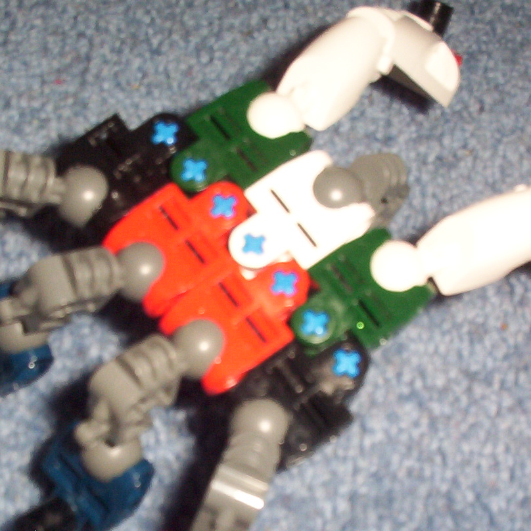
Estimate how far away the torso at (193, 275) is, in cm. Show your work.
Opposite edges: (153, 193), (274, 353)
Physical span ≈ 3.2 cm
Span in the image = √((274 - 153)² + (353 - 193)²) = 201 px
Focal length ≈ 1210 px
Depth = focal length · physical span / span in the image = 1210 · 3.2 / 201 = 19.3 cm
